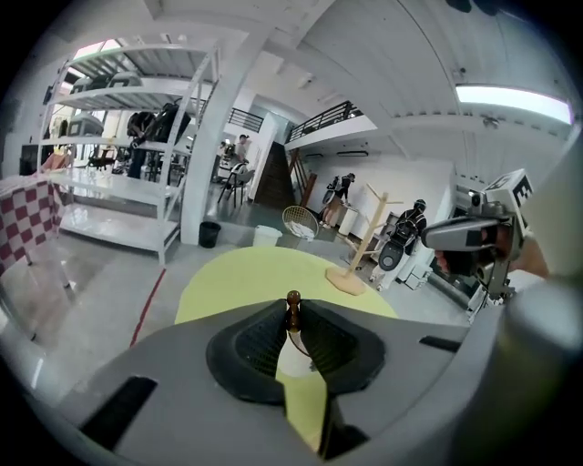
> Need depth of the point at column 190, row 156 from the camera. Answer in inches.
Around 41.5 inches.
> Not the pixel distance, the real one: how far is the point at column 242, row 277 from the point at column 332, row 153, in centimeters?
Around 525.8 centimeters.
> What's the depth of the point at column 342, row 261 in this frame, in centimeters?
Around 250.2 centimeters.
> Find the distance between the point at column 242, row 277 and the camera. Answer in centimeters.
Around 33.4 centimeters.
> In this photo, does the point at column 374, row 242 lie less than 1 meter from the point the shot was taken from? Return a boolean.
False
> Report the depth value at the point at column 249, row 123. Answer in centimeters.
Around 494.2 centimeters.
